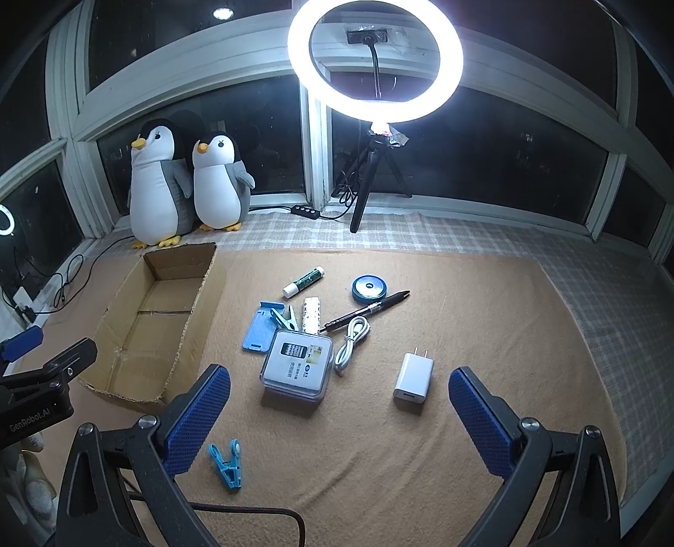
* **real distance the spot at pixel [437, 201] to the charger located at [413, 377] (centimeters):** 47.2
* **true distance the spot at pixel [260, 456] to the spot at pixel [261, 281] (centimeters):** 26.4
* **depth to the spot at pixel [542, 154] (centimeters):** 44.8
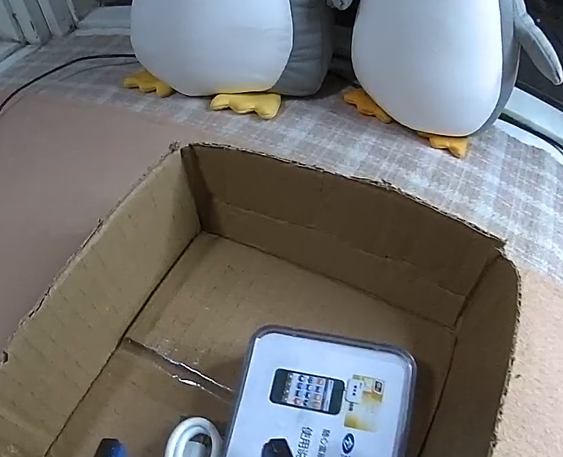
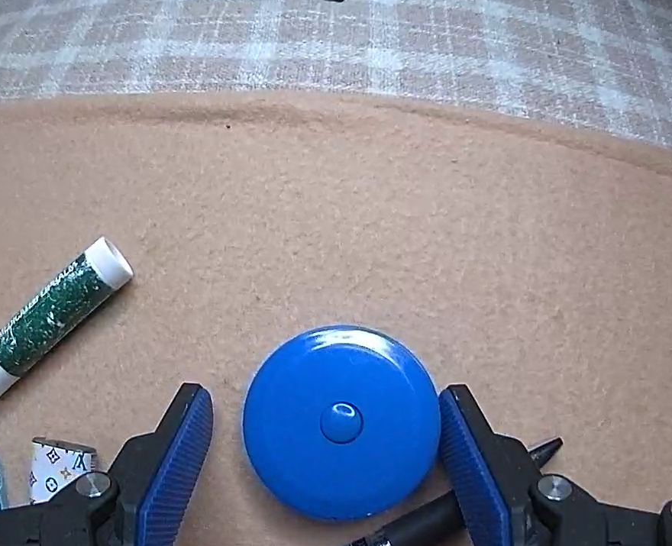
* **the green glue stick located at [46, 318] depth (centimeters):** 12.0
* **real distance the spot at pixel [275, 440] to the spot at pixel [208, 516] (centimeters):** 3.4
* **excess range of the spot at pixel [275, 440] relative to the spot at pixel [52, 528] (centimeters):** 5.1
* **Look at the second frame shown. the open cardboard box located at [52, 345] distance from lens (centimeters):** 15.6
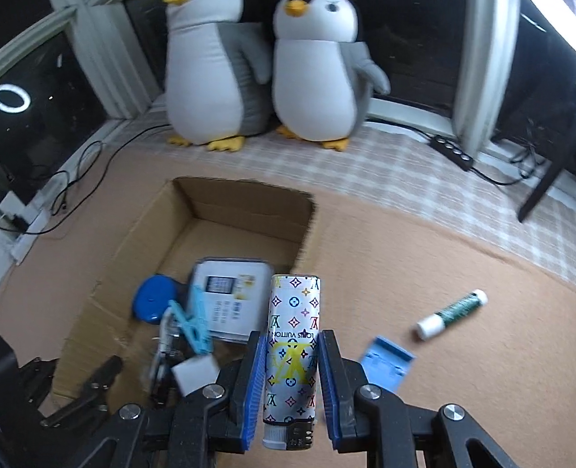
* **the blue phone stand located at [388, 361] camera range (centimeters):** 18.9
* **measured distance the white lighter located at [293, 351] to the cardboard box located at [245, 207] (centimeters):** 17.9
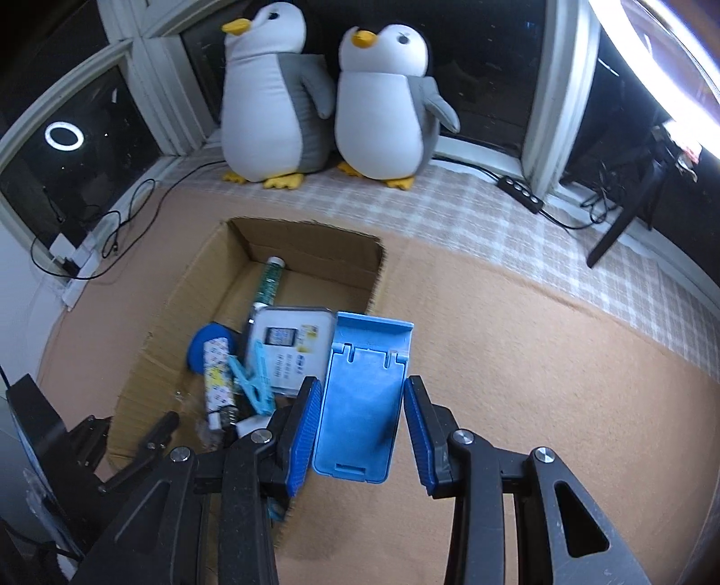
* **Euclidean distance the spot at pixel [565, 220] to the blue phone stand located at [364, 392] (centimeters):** 34.5
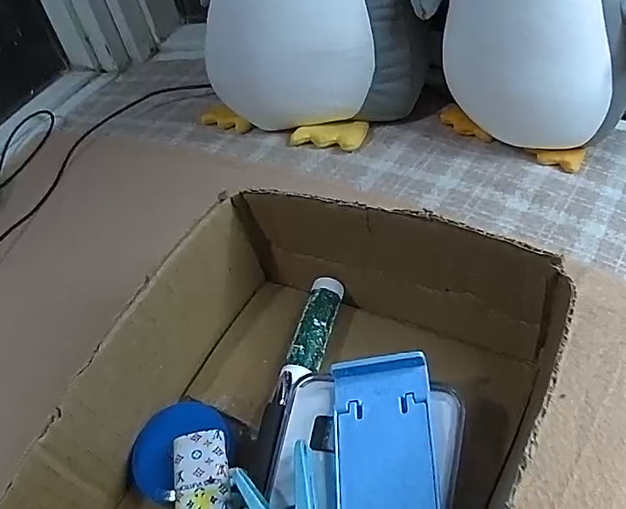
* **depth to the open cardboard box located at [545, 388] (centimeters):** 15.9
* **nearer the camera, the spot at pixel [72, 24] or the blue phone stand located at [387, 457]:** blue phone stand located at [387, 457]
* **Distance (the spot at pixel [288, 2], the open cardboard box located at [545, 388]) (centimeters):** 29.7
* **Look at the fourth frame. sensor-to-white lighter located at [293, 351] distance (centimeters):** 11.0
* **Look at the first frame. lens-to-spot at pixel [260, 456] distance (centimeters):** 21.7
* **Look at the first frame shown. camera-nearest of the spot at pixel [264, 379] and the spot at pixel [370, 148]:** spot at pixel [264, 379]
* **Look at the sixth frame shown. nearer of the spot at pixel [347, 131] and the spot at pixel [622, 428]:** spot at pixel [622, 428]
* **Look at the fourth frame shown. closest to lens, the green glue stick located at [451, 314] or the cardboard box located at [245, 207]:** green glue stick
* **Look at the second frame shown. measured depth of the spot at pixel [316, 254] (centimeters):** 22.2
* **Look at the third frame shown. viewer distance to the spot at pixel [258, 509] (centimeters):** 11.7
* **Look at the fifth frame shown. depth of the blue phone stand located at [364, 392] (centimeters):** 12.0
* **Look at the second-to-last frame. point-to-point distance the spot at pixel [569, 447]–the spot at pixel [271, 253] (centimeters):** 33.3
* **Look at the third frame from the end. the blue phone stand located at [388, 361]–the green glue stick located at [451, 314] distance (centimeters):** 6.5
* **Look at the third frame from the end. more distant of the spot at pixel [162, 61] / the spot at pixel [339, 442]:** spot at pixel [162, 61]
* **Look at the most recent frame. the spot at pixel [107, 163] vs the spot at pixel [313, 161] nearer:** spot at pixel [313, 161]
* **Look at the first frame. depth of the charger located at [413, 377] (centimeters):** 25.8
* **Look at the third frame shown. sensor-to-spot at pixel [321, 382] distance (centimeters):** 11.4
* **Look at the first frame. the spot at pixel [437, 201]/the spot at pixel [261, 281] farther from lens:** spot at pixel [437, 201]
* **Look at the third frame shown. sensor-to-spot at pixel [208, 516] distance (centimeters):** 11.6
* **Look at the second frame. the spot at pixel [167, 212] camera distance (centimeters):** 21.3
